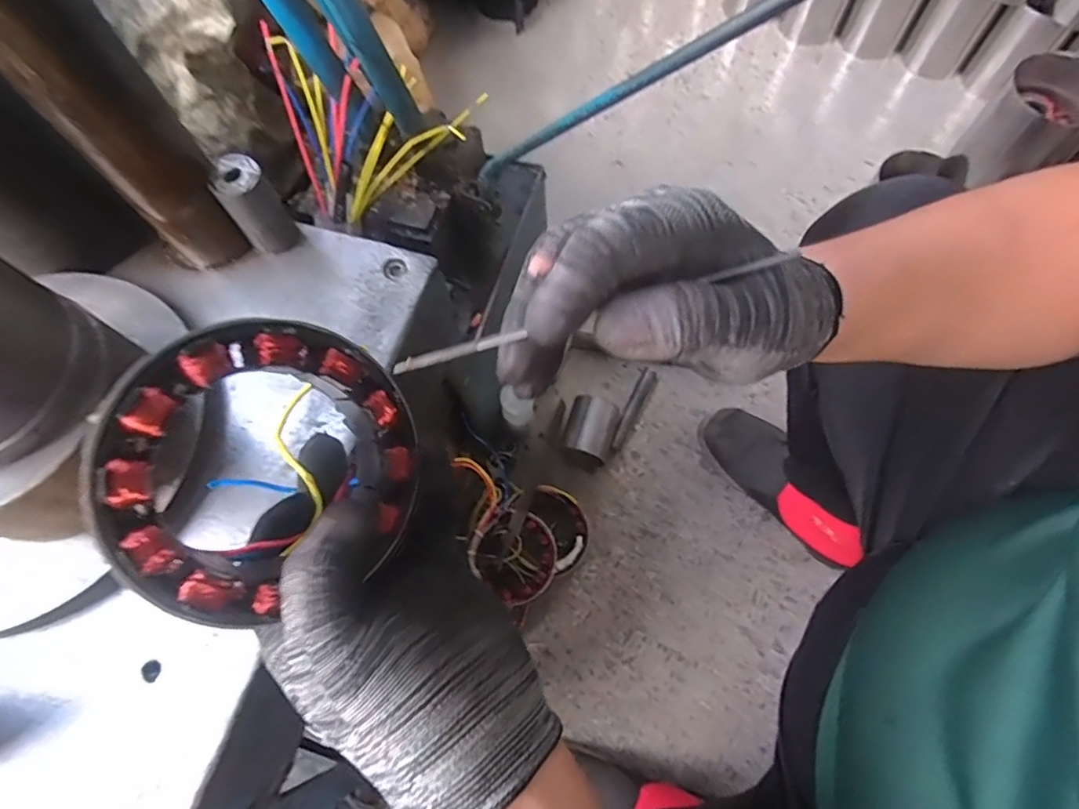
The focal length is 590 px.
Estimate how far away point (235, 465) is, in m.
0.218
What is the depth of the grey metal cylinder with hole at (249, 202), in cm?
46.2
